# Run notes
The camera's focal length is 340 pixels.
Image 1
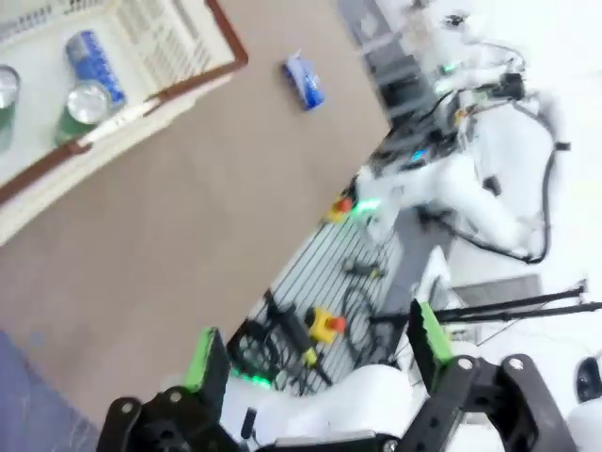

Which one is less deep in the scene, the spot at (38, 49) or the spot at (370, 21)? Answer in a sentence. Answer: The closer one is the spot at (38, 49).
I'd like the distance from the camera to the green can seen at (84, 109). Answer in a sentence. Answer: The green can seen at (84, 109) sits about 11.4 inches away.
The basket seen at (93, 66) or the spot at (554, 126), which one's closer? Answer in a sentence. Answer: That would be the basket seen at (93, 66).
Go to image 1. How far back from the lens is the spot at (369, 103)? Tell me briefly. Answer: Roughly 42.4 inches.
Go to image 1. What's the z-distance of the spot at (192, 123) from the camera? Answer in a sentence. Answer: It's 21.9 inches away.
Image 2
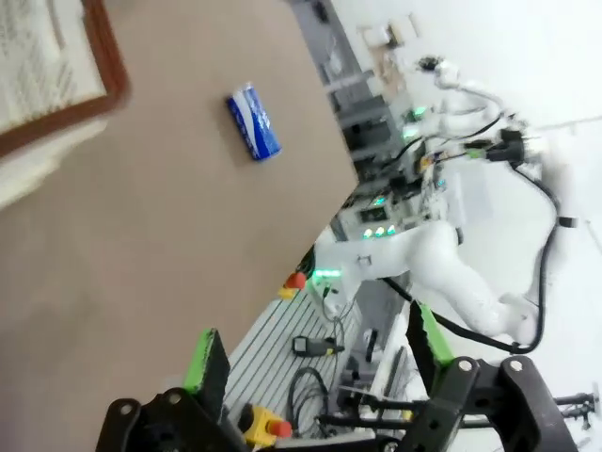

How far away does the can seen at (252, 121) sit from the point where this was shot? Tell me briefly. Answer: Somewhere near 22.0 inches.
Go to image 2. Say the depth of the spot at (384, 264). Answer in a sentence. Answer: The spot at (384, 264) sits about 34.2 inches away.
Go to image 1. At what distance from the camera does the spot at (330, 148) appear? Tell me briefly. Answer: 33.9 inches, roughly.
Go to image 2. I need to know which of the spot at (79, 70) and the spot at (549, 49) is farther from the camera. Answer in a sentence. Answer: That would be the spot at (549, 49).
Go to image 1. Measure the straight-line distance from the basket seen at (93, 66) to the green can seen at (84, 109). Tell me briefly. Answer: Roughly 6.1 inches.
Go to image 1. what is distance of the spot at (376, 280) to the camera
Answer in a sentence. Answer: I'd say 47.1 inches.
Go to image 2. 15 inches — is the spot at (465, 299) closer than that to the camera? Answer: No.
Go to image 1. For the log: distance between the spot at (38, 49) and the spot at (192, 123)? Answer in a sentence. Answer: I get 11.9 inches.
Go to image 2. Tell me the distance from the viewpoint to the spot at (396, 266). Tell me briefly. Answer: Estimated at 33.9 inches.
